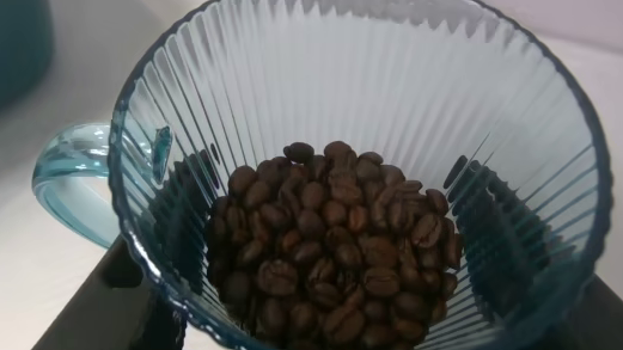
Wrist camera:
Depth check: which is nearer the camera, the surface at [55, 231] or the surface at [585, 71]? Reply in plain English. That's the surface at [55, 231].
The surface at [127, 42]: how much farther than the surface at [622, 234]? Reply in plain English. Roughly 6 centimeters.
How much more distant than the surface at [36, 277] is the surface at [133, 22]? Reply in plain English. About 9 centimeters.
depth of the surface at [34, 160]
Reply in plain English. Estimated at 22 centimeters.
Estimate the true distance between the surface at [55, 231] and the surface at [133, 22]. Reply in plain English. Best guess: 16 centimeters.
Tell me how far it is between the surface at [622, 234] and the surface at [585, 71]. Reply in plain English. ~12 centimeters
